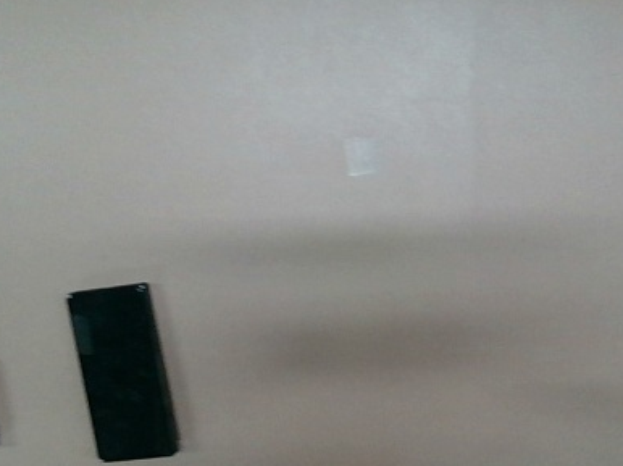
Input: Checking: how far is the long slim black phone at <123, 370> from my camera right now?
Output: 21.9 inches
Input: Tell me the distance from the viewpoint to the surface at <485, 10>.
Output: 19.3 inches
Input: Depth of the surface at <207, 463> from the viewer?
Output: 22.4 inches
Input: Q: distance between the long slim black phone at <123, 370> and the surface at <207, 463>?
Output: 4.5 inches
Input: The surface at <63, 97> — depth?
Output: 21.1 inches
